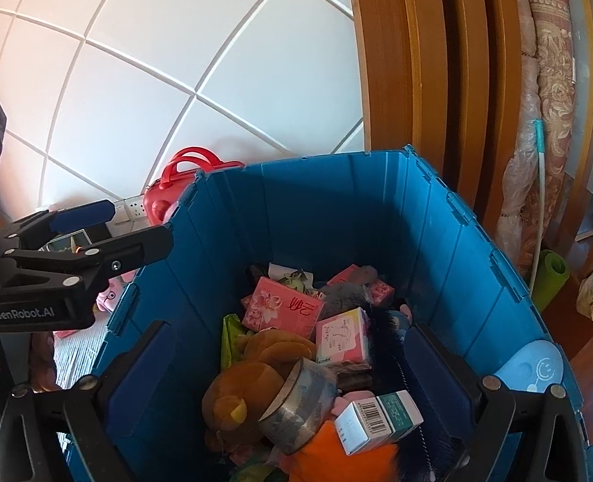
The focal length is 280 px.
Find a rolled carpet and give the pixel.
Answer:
[551, 72]

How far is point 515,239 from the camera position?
2.686ft

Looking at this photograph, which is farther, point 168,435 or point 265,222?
point 265,222

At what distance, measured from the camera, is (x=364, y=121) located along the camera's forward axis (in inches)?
26.12

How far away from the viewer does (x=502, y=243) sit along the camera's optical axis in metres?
0.826

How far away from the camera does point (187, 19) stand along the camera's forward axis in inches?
19.88

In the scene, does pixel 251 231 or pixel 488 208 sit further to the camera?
pixel 488 208

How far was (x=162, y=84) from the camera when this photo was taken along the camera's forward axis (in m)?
0.604

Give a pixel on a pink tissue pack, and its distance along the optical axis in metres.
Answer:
[284, 310], 0.430 metres

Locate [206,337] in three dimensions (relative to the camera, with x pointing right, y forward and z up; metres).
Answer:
(-0.133, 0.380, -0.144)

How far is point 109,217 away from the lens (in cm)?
19.4

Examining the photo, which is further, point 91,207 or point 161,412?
point 161,412

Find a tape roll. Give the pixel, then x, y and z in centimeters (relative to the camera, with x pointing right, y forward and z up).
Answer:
[299, 403], at (0.4, 21.4, -14.2)

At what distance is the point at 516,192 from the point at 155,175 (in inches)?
46.12

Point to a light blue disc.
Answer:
[533,367]

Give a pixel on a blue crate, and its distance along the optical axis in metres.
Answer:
[333,217], 0.552 metres

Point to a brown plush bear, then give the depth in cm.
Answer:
[252, 380], 27.6 cm

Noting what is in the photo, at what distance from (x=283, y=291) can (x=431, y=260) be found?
236mm

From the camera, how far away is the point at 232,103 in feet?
2.195

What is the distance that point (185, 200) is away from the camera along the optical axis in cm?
40.6

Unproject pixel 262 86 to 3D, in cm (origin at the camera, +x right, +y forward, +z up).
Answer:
(-8.7, 65.0, 40.7)

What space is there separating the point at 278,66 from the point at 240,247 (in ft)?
1.554

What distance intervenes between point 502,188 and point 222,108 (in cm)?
88.6
